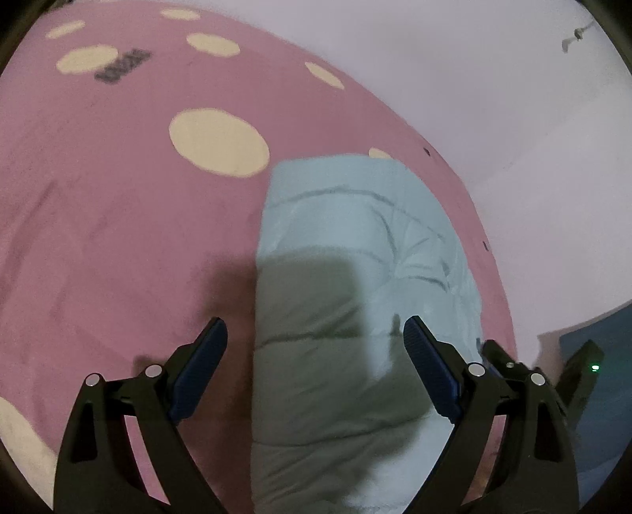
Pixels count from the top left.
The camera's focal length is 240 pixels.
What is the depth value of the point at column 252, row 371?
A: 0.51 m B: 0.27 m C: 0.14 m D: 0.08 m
C
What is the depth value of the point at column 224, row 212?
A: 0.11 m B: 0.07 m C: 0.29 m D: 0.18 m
D
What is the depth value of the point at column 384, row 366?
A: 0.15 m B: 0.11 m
B
